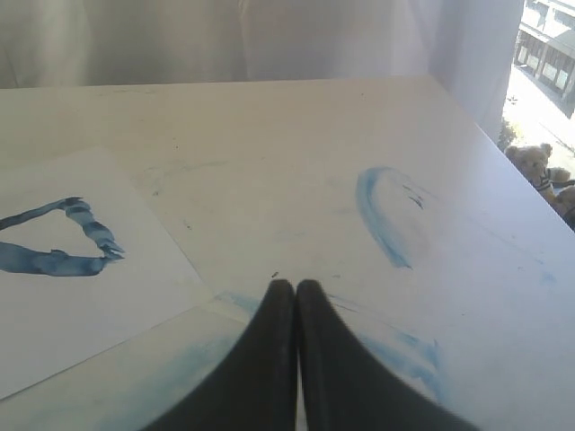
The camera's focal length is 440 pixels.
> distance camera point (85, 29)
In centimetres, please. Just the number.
72.4
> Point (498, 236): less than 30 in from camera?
yes
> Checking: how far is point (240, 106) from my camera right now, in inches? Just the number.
25.3
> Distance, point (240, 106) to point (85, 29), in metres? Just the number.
0.305
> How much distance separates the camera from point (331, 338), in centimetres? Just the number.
8.5
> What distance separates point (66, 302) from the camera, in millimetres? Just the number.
339
